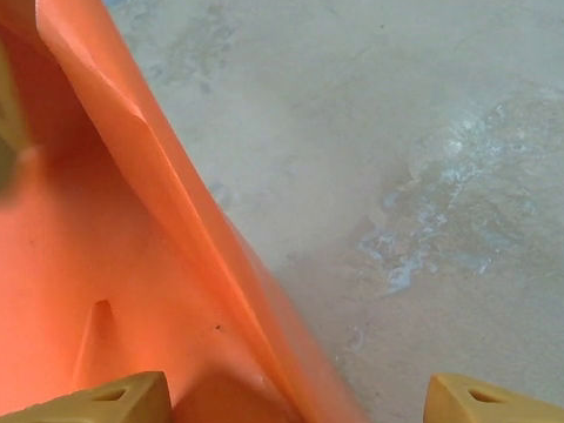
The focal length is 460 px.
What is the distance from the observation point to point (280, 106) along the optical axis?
0.373 m

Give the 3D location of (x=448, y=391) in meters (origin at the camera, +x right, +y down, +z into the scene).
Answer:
(0.029, 0.032, 0.080)

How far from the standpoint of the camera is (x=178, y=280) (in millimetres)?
111

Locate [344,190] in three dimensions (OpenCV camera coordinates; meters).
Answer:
(0.041, -0.013, 0.301)

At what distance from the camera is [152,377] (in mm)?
87

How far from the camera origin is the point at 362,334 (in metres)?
0.243

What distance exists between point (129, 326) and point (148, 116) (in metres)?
0.054

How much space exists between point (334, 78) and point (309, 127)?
0.052m

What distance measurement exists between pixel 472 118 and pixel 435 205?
7.0cm

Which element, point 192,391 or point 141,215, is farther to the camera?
point 141,215

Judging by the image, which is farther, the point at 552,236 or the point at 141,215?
the point at 552,236

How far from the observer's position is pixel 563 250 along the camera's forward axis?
229 mm

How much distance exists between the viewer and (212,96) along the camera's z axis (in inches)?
16.30

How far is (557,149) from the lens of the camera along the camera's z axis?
26.2 centimetres

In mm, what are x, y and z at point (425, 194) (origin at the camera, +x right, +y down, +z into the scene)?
(87, -10, 278)

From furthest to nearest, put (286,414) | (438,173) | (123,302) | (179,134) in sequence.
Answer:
(179,134) > (438,173) > (123,302) > (286,414)

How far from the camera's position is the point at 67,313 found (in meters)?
0.119

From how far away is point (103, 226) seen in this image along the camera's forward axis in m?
0.131

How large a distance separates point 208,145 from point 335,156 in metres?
0.113

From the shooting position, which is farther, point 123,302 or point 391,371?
point 391,371

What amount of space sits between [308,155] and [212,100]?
127mm

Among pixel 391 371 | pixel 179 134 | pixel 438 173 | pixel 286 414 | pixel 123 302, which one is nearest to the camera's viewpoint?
pixel 286 414

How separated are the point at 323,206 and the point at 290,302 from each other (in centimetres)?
6.9
